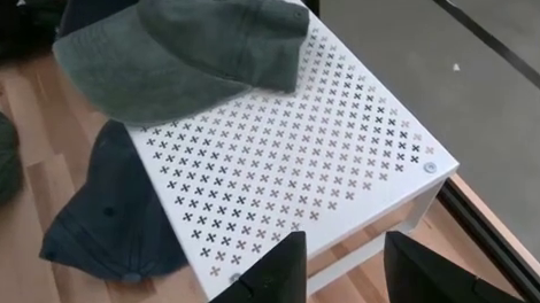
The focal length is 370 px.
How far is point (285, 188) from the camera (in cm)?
28.6
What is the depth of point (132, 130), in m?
0.312
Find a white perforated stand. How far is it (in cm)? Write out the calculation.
Location: (309, 160)
Edge pixels: (177, 237), (396, 100)
Apparent span = sqrt((396 - 177)^2 + (237 - 100)^2) = 258 px
Physical span: about 21.4 cm
Depth = focal length * physical span / apparent span = 370 * 21.4 / 258 = 30.7 cm
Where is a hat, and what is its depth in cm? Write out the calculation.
Location: (201, 44)
Edge pixels: (65, 71), (307, 12)
Apparent span = sqrt((307 - 65)^2 + (71 - 12)^2) = 249 px
Physical span: about 20.3 cm
Depth = focal length * physical span / apparent span = 370 * 20.3 / 249 = 30.2 cm
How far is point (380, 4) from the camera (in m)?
1.970
